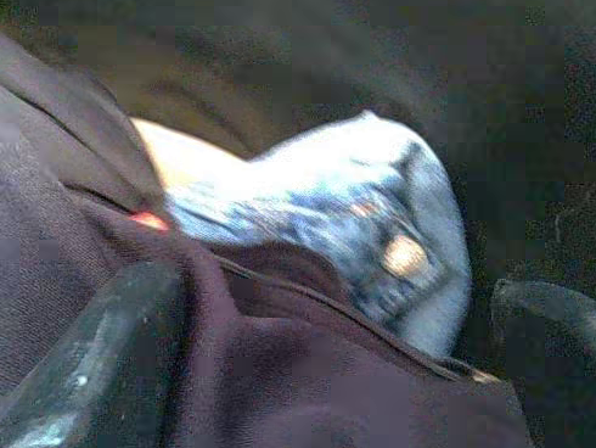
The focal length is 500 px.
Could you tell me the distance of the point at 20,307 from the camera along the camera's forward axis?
8.8cm

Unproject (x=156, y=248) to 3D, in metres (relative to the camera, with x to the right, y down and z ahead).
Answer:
(-0.031, 0.006, 0.109)

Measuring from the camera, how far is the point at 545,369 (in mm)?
81

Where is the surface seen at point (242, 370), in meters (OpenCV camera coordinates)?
(-0.011, 0.029, 0.097)

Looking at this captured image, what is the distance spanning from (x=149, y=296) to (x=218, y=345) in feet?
0.068

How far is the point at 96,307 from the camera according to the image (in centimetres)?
7.3

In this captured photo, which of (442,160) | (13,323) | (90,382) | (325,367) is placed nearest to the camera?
(90,382)

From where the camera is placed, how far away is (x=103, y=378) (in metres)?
0.063

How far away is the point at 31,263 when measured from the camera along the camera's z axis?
9.1 centimetres

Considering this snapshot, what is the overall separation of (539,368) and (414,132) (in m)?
0.209

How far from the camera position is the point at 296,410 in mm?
98

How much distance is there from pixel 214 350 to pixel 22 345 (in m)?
0.034

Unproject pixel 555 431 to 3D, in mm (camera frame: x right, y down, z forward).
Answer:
(41, 33, 78)

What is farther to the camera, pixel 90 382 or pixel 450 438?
pixel 450 438

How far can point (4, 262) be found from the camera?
0.087 metres

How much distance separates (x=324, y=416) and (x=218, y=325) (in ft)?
0.094

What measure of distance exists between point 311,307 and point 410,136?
15.2 cm

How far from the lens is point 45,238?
9.4 cm

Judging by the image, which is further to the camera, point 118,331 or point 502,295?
point 502,295

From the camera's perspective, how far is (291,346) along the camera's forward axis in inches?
4.35

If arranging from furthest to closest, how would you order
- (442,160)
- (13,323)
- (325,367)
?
(442,160)
(325,367)
(13,323)
